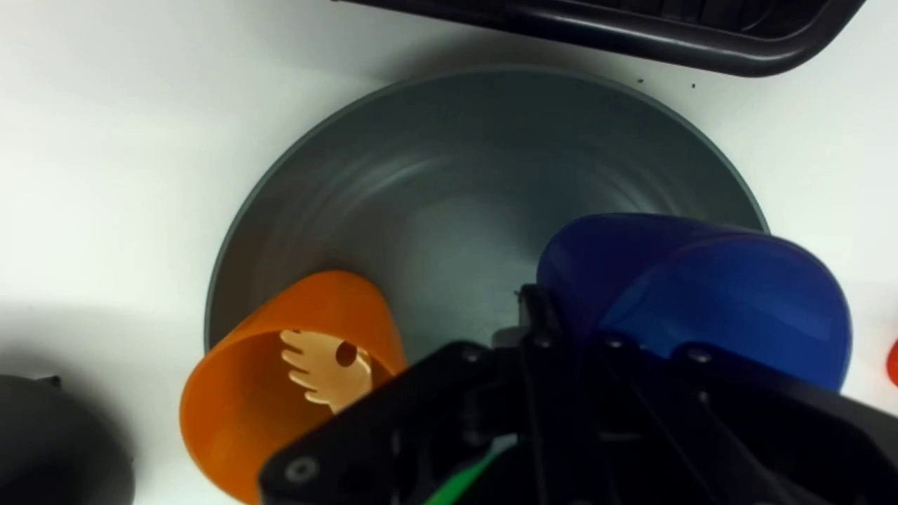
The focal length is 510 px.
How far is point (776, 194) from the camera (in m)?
0.249
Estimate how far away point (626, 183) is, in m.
0.235
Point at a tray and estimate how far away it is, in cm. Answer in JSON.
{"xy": [449, 183], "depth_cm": 23.7}
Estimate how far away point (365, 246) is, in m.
0.247
